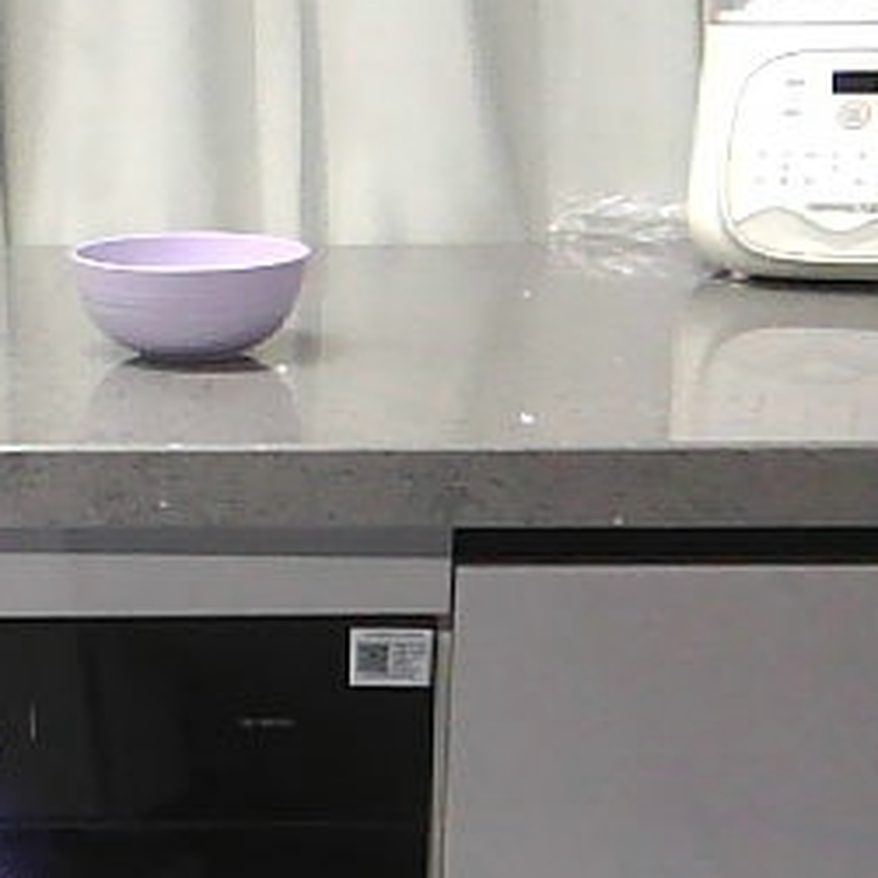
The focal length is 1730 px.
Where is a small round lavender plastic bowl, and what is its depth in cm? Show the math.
Location: (169, 295)
Edges: (82, 295), (295, 295)
Apparent size = 295 − 82 = 213 px
Actual size ≈ 11.6 cm
Depth = focal length × actual size / apparent size = 1730 × 11.6 / 213 = 94.2 cm
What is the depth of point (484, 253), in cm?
131.2
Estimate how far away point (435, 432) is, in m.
0.81
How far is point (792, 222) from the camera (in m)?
1.12
